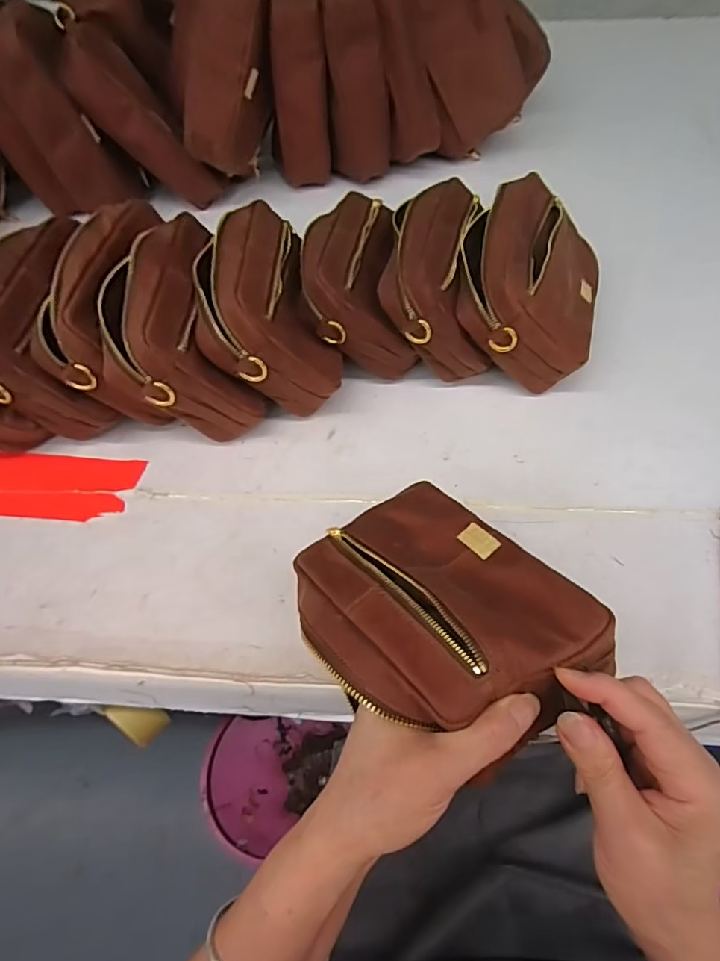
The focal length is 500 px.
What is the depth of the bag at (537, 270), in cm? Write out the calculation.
Opposite edges: (532, 172), (532, 393)
Actual size ≈ 21.3 cm
Apparent size = 393 − 172 = 221 px
Depth = focal length × actual size ÷ apparent size = 500 × 21.3 ÷ 221 = 48.2 cm
